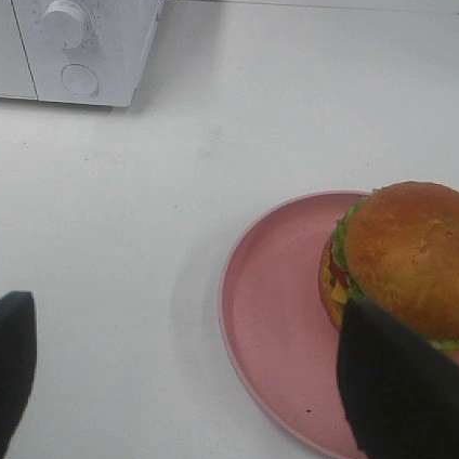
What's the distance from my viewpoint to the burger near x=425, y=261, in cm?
29.5 centimetres
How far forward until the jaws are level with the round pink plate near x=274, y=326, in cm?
22.6 centimetres
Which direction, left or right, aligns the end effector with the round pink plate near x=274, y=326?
right
